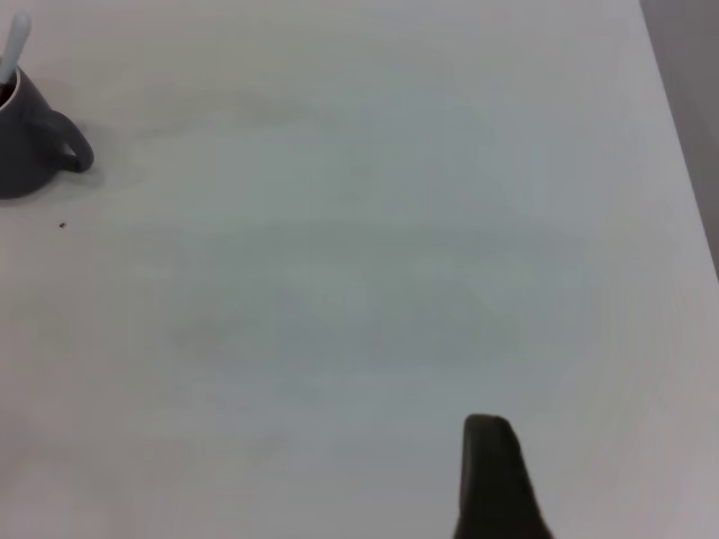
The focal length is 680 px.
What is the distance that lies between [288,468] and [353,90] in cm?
35.4

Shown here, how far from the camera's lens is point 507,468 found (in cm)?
10.3

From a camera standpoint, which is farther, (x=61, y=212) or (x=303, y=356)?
(x=61, y=212)

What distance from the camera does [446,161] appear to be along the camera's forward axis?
0.60 m

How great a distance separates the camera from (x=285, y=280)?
0.54m

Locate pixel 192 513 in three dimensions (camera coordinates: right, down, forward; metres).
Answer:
(-0.105, 0.157, 0.452)

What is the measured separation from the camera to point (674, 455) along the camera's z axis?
0.48 metres

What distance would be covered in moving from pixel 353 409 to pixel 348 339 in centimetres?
5.5

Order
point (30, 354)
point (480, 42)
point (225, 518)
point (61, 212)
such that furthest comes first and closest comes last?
point (480, 42) → point (61, 212) → point (30, 354) → point (225, 518)

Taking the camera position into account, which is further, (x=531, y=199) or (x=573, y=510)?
(x=531, y=199)

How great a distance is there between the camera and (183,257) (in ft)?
1.80

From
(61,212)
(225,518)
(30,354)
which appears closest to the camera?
(225,518)

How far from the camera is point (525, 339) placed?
52.2cm

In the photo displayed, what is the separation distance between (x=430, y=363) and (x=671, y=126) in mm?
332

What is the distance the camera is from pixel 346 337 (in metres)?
0.52

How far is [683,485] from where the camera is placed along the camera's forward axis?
18.59 inches

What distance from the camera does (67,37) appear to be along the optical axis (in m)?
0.66

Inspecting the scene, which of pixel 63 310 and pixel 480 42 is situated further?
pixel 480 42

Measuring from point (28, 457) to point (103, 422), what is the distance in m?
0.05

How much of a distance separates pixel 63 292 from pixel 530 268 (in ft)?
1.20

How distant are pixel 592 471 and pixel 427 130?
31.9 cm

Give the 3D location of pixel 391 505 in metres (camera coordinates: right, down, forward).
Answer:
(0.025, 0.154, 0.458)

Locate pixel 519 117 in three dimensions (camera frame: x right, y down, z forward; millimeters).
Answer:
(153, -146, 632)
